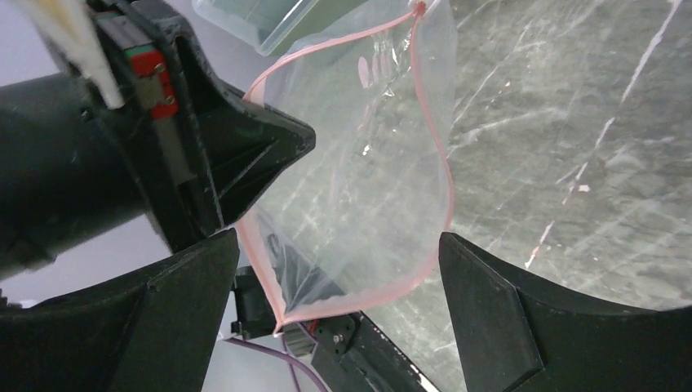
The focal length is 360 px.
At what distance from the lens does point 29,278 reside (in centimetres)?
53.6

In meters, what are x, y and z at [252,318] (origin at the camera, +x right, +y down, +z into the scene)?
(-0.118, 0.147, 0.418)

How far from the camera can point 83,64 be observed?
0.092 m

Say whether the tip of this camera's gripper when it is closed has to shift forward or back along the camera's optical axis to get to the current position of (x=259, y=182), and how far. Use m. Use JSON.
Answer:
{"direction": "forward", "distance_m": 0.042}

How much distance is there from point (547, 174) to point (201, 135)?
30.6 cm

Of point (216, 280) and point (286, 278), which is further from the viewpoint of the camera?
point (286, 278)

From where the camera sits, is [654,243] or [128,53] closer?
[128,53]

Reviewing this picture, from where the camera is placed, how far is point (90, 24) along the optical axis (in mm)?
89

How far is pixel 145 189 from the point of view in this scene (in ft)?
0.385

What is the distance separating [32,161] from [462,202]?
0.356 m

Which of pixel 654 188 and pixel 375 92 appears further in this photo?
pixel 375 92

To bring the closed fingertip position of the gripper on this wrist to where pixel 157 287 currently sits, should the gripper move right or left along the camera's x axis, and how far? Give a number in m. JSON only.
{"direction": "left", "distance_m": 0.043}

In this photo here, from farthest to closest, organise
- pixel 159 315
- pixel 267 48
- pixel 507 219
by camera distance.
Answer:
pixel 267 48 → pixel 507 219 → pixel 159 315

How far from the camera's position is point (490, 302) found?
0.095m

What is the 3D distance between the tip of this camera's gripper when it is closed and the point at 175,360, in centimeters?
7.3

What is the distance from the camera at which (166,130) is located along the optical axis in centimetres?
11.0

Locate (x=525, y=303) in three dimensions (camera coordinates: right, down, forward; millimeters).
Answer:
(37, 23, 76)

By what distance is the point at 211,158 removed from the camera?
0.159m

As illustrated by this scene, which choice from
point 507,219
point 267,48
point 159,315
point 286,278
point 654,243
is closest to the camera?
point 159,315

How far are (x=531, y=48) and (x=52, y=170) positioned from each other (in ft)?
1.271

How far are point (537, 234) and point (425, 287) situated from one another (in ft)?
0.451

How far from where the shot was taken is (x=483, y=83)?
38.1cm

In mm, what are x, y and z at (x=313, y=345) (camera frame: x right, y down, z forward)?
(-58, 227, 530)

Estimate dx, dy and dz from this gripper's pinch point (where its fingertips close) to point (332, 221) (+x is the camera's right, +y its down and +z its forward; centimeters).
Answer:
(-2.4, 2.2, 37.9)

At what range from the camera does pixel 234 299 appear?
417mm

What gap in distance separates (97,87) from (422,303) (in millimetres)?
381

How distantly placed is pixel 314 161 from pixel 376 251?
19.1 cm
